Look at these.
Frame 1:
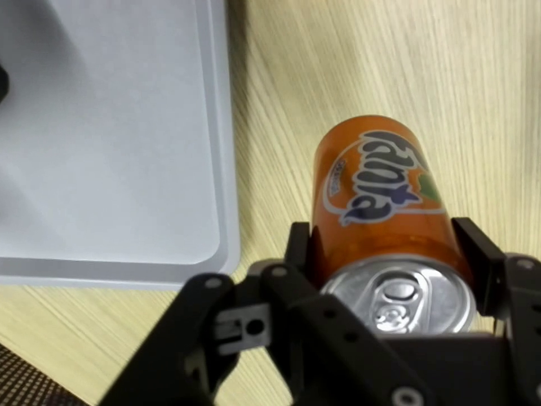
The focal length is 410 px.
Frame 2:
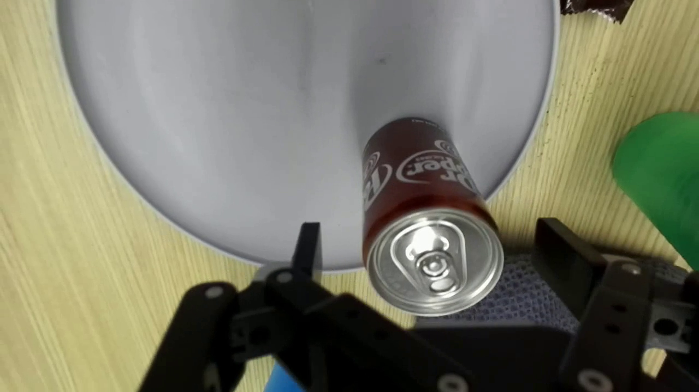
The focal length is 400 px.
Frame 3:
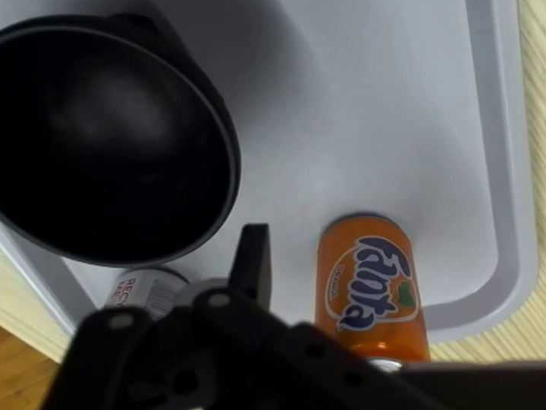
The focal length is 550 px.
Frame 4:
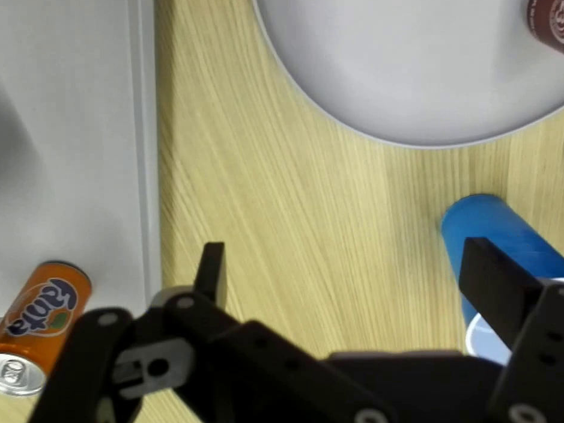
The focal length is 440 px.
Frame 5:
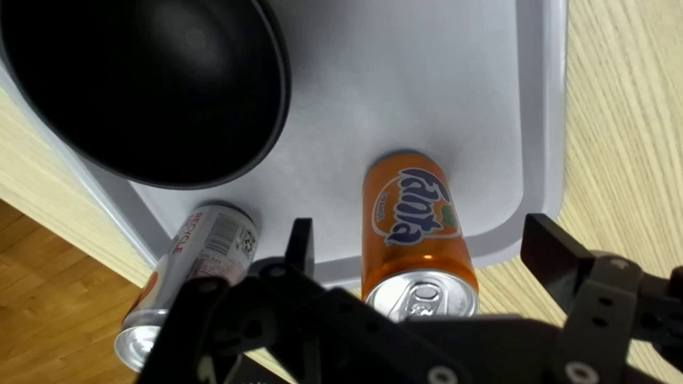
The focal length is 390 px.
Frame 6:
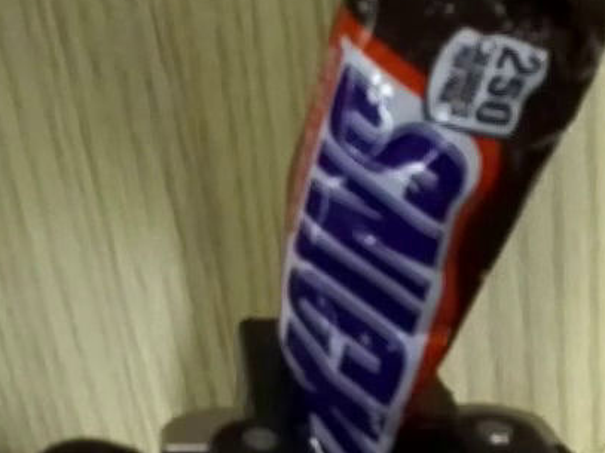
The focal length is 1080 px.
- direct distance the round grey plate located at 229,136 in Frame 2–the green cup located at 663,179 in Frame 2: 24 cm
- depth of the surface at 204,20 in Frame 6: 18 cm
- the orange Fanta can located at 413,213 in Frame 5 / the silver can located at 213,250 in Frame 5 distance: 13 cm
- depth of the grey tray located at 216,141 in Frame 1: 29 cm
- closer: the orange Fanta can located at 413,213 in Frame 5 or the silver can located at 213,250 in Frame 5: the orange Fanta can
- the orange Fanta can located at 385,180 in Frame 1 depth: 15 cm
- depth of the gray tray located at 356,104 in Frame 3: 28 cm
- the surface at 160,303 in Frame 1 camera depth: 43 cm
